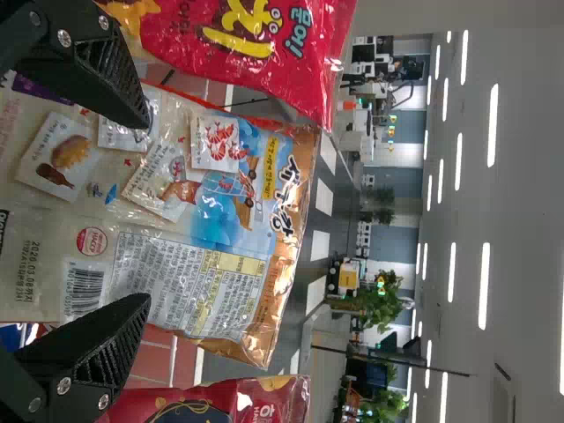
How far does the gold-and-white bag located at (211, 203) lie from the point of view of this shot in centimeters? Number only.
21
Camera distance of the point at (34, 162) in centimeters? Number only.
17
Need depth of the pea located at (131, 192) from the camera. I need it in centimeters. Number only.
No pea visible
